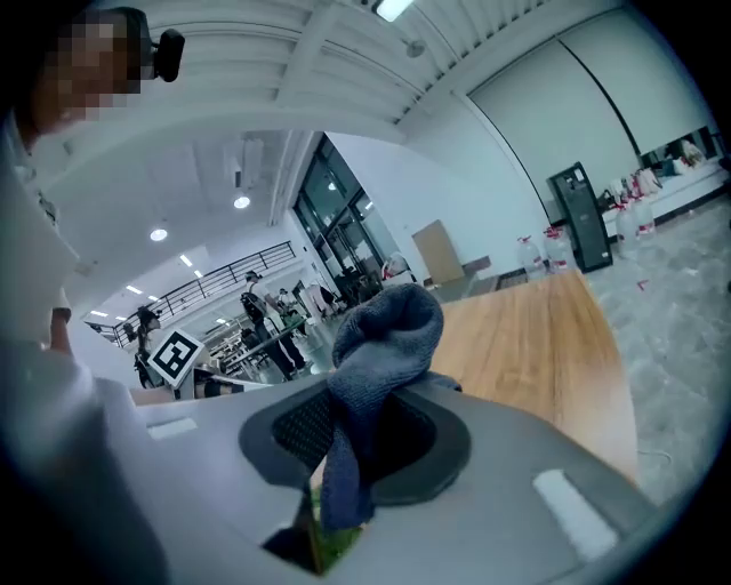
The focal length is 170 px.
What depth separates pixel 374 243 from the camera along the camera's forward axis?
14.373 feet

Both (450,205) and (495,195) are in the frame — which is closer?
(495,195)

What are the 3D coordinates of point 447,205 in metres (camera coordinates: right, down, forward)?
(1.390, -1.329, 2.447)

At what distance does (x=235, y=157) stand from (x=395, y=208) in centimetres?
467.0

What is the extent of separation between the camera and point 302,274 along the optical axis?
7668 mm

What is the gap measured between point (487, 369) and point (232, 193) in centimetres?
748.9

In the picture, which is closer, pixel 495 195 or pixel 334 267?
pixel 495 195

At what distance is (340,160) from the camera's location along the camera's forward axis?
3.973m

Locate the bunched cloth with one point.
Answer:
(383, 337)

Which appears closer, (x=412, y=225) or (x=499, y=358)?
(x=499, y=358)

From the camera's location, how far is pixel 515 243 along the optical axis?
193.2 cm

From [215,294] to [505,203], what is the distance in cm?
816.8

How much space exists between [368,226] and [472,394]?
4.355m

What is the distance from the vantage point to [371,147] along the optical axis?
9.356 feet

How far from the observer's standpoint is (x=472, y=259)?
2.511 meters

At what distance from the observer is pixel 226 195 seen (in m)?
4.731

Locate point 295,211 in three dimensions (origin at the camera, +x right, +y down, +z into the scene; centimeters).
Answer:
(-271.7, -312.8, 653.2)

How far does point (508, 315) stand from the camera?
1.519ft
